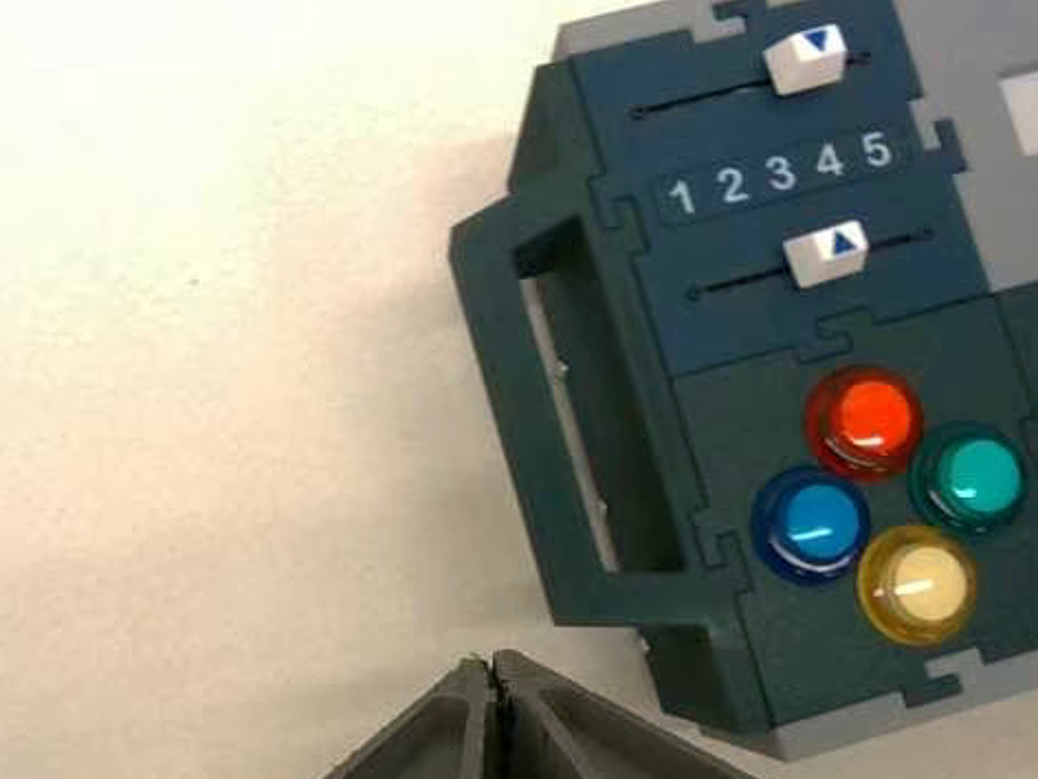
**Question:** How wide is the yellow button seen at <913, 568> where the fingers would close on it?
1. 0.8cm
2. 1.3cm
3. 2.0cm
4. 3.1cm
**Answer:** 4.

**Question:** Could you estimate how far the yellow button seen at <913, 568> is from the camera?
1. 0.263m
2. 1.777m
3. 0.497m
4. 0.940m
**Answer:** 1.

